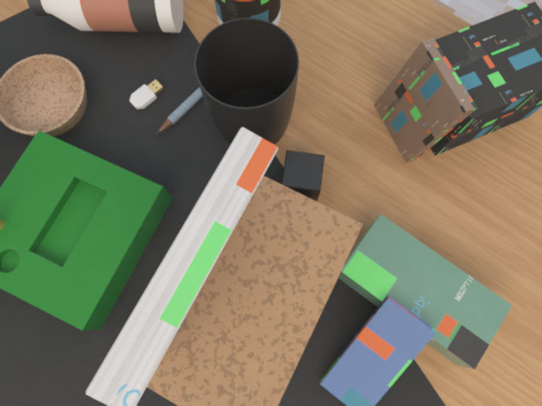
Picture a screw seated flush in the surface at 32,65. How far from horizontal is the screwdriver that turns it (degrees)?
16°

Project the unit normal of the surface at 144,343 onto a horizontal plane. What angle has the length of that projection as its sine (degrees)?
11°

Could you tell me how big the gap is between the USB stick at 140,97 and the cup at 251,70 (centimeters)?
6.3 cm

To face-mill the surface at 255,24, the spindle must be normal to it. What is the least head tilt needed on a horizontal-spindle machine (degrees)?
0°

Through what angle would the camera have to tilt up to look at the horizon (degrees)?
74°

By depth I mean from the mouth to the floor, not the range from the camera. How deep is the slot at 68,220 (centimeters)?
1.1 cm

